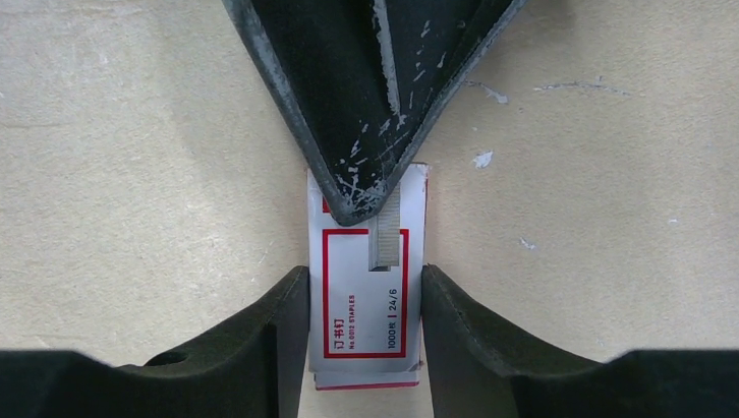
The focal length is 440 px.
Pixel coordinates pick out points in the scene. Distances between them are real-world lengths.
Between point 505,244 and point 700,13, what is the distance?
10.3cm

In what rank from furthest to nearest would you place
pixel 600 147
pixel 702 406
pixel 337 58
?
pixel 600 147 → pixel 337 58 → pixel 702 406

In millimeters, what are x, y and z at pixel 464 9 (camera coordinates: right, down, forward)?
(19, -40, 91)

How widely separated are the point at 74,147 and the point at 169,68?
4.0 cm

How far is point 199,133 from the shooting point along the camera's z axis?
144 mm

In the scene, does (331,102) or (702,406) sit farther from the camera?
(331,102)

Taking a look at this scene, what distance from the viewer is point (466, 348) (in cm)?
7.8

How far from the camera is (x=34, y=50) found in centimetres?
13.4

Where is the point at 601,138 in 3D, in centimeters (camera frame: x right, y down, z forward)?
(8.3, -2.5, 15.9)

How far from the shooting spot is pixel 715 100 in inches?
6.33

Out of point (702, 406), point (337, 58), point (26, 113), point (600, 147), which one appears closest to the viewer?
point (702, 406)

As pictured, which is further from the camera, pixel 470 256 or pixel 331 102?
pixel 470 256

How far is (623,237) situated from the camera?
6.59 inches

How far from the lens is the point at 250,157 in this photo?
0.147 m

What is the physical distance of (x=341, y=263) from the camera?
0.138 metres

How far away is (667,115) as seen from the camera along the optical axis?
160mm

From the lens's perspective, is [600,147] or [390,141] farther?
[600,147]

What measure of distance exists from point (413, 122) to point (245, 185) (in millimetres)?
69

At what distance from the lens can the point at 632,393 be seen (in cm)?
3.4

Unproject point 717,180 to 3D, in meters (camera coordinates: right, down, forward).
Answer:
(0.133, -0.011, 0.167)

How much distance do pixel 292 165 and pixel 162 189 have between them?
0.044 meters

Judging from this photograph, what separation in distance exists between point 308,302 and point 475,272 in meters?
0.065

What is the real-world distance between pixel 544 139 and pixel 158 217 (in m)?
0.135
